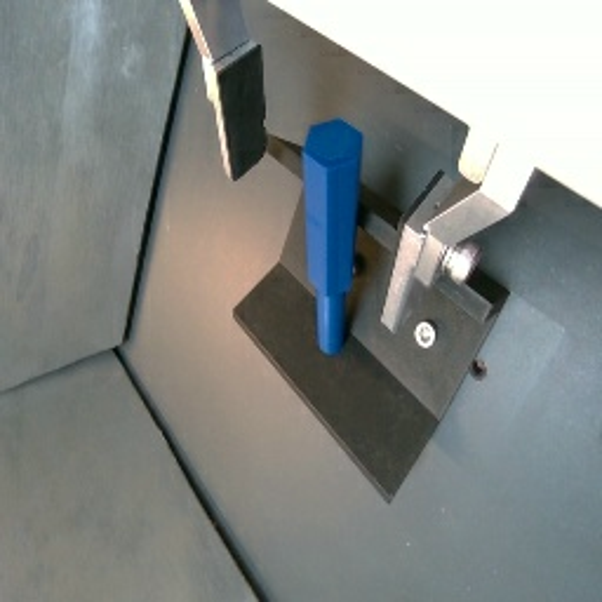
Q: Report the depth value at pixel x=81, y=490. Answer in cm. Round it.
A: Close to 33 cm.
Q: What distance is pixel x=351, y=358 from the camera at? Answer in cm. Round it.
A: Maybe 20 cm.
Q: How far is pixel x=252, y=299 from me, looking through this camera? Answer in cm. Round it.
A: It's roughly 23 cm from the lens.
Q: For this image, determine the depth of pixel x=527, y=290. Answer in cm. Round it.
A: Roughly 16 cm.
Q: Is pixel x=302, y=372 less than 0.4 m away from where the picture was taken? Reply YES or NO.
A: YES.
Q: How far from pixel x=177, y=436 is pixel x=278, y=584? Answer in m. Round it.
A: About 0.13 m, straight-line.
